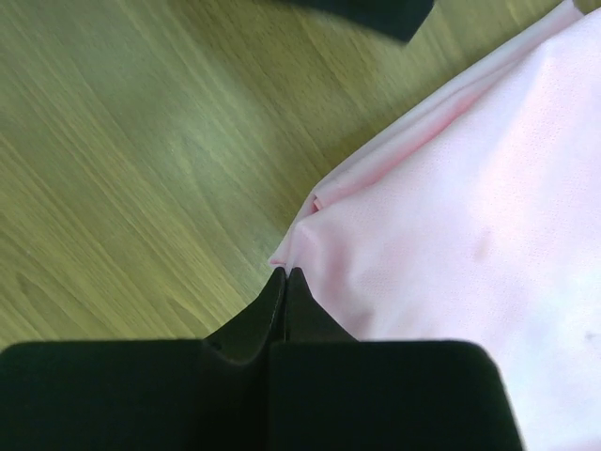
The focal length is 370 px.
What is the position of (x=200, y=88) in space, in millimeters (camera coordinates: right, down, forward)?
(-50, -69, 182)

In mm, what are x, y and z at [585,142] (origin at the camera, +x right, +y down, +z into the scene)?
(133, -40, 172)

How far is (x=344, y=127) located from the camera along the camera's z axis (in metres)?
0.185

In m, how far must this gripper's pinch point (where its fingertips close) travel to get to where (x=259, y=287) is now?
0.069

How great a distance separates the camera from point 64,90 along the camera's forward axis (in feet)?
0.608

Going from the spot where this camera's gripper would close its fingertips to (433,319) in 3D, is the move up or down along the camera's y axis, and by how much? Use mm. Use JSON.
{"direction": "down", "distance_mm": 31}

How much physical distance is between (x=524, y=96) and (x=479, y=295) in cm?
10.1

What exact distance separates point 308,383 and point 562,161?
194mm

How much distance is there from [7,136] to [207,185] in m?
0.108

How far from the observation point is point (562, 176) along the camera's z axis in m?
0.177

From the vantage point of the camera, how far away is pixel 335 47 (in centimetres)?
17.4

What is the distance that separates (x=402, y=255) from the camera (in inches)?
7.39

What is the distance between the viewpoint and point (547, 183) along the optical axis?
0.178m

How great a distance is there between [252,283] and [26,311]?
14.4 cm

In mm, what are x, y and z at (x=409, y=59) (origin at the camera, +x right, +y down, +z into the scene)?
(51, -79, 174)

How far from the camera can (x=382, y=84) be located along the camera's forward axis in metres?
0.178

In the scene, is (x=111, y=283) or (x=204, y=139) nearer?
(x=204, y=139)

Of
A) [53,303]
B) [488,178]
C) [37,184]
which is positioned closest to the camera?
[488,178]

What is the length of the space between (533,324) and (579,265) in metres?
0.039

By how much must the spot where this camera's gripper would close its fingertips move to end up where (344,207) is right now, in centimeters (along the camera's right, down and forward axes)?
(2.4, -2.9, 2.3)

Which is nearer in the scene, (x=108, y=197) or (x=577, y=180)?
(x=577, y=180)

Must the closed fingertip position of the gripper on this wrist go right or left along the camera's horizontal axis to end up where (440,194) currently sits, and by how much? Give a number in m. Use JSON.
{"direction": "right", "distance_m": 0.071}

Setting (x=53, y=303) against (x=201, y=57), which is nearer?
(x=201, y=57)

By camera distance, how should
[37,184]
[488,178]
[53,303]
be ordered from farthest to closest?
[53,303] → [37,184] → [488,178]

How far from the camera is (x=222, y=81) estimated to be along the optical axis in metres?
0.181

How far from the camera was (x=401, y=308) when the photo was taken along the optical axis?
0.199m
